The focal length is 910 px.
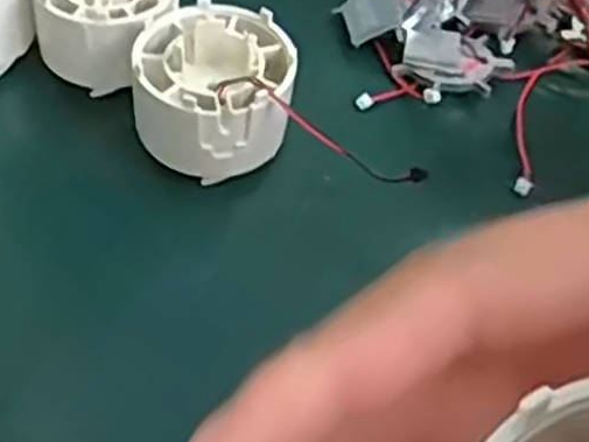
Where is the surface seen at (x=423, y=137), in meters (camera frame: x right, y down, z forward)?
(0.046, -0.030, 0.330)

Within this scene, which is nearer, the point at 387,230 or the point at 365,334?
the point at 365,334

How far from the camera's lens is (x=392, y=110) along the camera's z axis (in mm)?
333

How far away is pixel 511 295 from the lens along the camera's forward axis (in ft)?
0.409

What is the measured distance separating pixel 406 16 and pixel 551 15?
0.183 feet

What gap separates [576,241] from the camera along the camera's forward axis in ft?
0.419

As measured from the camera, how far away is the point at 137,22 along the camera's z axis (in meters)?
0.295

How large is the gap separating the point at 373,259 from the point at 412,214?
0.020 m

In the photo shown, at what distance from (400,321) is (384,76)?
234mm

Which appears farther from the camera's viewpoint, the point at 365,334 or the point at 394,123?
the point at 394,123

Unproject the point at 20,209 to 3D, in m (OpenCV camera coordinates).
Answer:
(-0.092, -0.004, 0.297)

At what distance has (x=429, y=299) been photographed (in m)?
0.123

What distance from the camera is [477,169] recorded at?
32.3 cm

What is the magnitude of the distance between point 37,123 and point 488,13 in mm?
178

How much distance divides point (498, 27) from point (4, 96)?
0.622 ft

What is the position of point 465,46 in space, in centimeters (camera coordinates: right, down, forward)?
(6.5, -6.6, 34.8)

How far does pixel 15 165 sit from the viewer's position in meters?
0.308

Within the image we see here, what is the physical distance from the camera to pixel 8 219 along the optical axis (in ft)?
0.968

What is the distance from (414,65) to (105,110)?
114 millimetres

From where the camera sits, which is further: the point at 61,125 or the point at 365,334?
the point at 61,125

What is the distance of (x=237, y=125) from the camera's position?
0.279 meters
